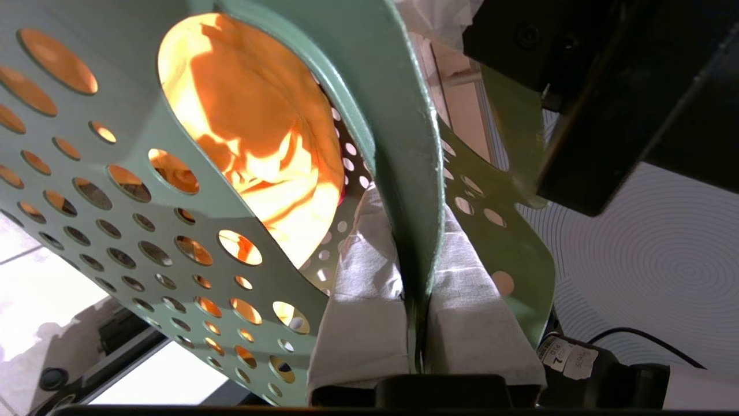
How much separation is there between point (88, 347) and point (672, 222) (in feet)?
3.660

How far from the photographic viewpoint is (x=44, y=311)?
596mm

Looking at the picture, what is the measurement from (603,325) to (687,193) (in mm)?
395

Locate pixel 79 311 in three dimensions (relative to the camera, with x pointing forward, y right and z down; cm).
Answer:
(61.4, -46.9, 16.5)

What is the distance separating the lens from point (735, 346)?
0.781 m

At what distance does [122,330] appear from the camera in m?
0.557

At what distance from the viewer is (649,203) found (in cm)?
78.6

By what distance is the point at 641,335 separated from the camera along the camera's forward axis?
0.875m

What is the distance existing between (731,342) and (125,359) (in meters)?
1.116

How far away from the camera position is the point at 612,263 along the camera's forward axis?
34.84 inches

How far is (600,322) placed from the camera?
0.958m

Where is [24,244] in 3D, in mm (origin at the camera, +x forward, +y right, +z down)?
(583, -530, 52)

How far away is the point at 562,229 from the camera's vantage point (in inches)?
36.14

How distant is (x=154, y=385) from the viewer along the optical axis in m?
0.474

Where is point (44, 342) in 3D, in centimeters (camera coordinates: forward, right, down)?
(58.6, -50.3, 20.5)
